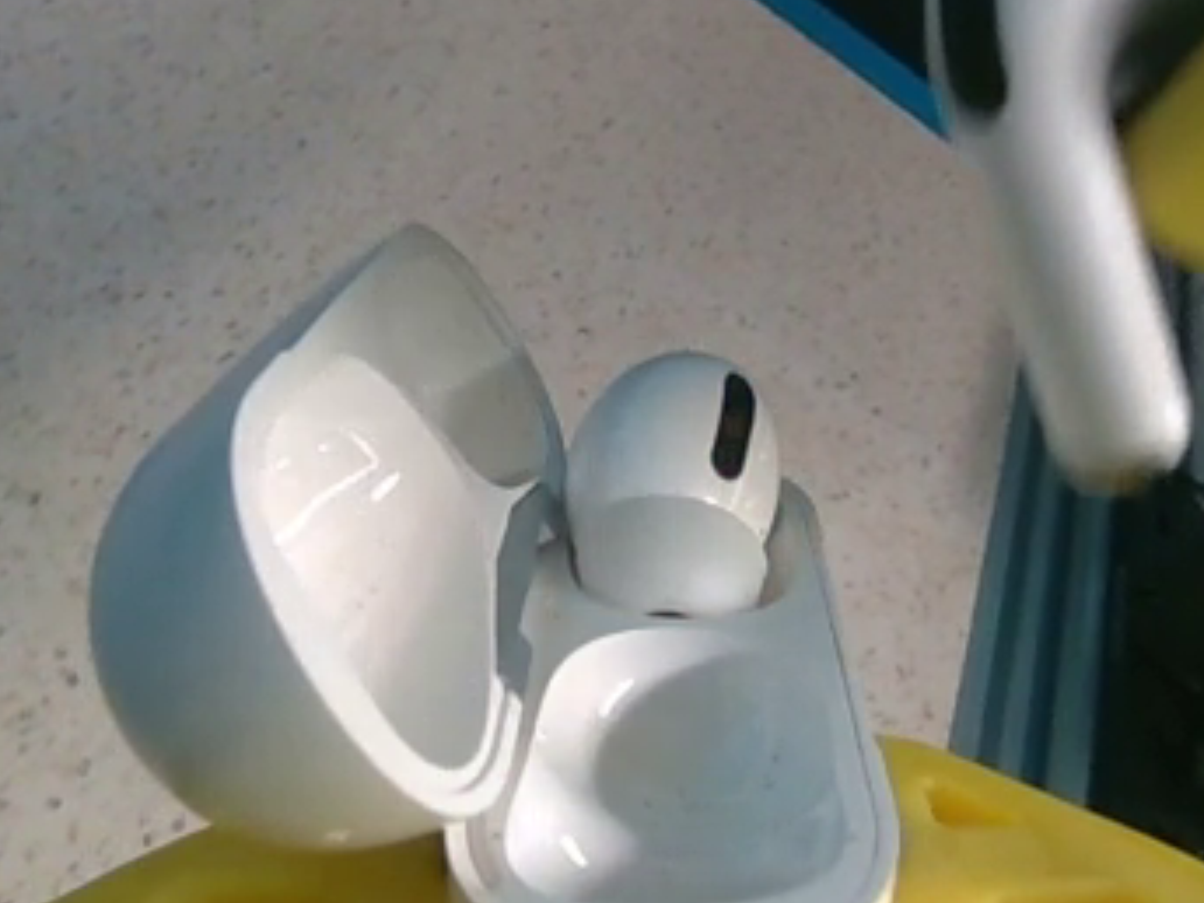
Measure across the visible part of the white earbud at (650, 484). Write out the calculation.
Physical size ≈ 1.4 cm
Edges: (568, 484), (778, 484)
Size in the image = 778 - 568 = 210 px
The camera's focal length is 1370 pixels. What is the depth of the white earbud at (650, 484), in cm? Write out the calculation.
Distance from the camera = focal length · physical size / size in the image = 1370 · 1.4 / 210 = 9.1 cm
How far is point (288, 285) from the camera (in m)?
0.371
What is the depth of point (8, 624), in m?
0.269
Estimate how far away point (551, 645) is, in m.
0.075
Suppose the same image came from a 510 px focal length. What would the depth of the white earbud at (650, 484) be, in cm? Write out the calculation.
Distance from the camera = focal length · physical size / size in the image = 510 · 1.4 / 210 = 3.4 cm
